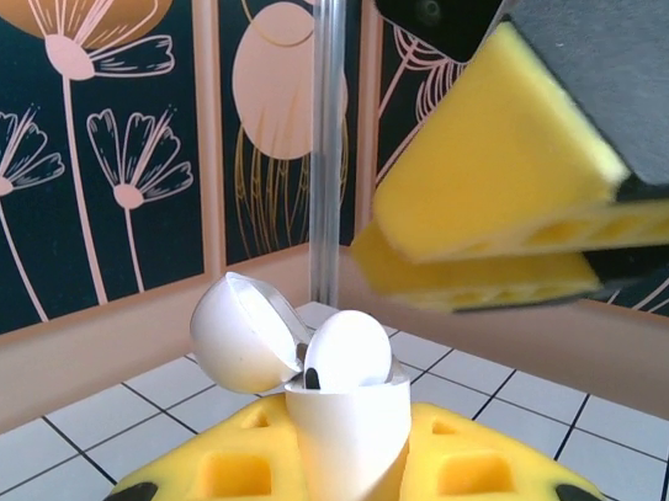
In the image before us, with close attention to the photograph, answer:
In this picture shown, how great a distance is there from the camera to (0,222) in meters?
0.52

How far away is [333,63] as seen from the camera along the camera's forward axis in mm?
855

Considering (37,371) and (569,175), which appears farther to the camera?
(37,371)

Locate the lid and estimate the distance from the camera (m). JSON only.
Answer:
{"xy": [238, 335], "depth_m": 0.075}

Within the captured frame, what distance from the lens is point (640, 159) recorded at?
0.07 m

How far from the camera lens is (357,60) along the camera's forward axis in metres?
0.84

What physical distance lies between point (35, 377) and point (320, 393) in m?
0.63

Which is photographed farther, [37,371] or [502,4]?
[37,371]

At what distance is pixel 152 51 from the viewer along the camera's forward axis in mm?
617

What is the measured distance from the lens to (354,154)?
89.0 cm

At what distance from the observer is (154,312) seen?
0.69 meters

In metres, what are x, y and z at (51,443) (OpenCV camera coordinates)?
(-0.312, 0.213, 0.530)

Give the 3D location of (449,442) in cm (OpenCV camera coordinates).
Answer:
(1.7, 2.9, 7.4)

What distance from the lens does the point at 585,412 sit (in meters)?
0.61

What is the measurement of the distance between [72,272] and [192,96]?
0.933ft

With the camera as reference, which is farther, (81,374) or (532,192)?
(81,374)

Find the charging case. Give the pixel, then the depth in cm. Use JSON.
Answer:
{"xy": [350, 430], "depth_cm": 7.2}

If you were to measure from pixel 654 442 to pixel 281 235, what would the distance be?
0.62 meters

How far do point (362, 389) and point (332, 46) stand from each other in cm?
86.2
